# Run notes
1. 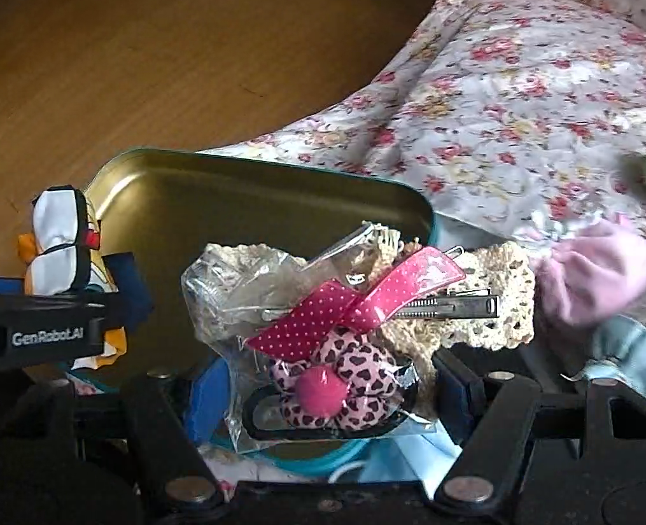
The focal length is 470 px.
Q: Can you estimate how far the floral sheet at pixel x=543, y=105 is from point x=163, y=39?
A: ~1260mm
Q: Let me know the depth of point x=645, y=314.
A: ~218mm
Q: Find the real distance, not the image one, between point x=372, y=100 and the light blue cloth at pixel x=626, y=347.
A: ~437mm
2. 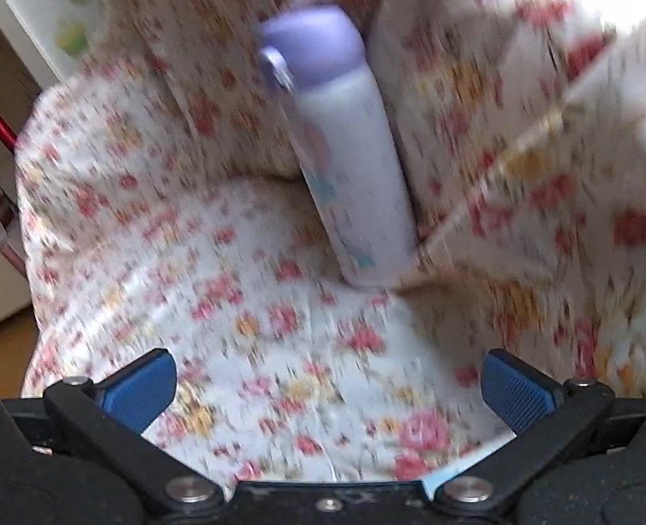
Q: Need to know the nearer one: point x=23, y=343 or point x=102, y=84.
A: point x=102, y=84
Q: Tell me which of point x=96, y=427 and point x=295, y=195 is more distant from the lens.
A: point x=295, y=195
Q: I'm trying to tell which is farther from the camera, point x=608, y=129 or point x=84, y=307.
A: point x=84, y=307
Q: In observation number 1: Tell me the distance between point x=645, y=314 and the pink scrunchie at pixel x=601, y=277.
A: ~35mm
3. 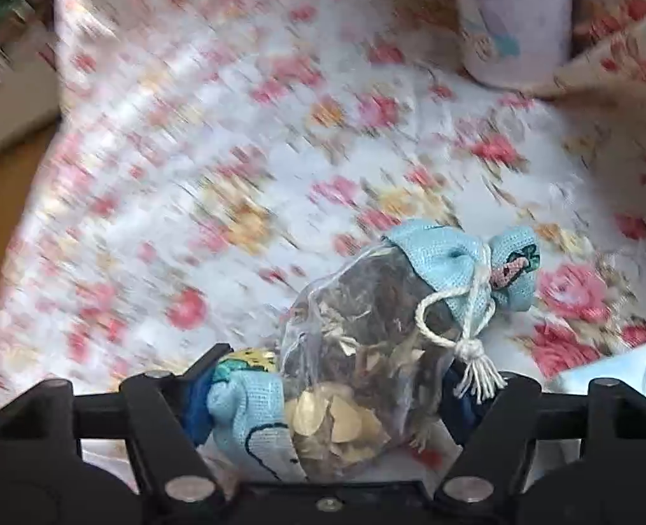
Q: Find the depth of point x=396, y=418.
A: ~115mm
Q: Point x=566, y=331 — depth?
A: ~155mm
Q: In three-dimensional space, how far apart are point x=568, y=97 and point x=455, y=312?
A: ~149mm
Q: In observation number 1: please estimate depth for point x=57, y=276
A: ~199mm
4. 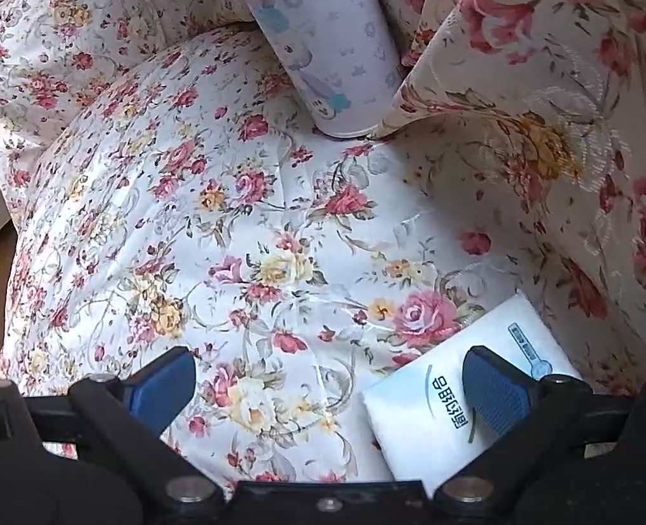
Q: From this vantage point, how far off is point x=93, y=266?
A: ~348mm
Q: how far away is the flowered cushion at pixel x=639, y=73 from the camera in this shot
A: ~80mm
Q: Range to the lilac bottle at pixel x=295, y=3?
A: ~194mm
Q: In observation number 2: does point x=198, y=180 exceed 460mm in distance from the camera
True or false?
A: true
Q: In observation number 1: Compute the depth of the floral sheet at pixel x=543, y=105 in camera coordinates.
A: ~403mm
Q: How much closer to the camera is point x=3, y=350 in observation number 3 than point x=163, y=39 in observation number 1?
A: 996mm
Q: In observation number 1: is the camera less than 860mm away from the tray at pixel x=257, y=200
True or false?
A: true
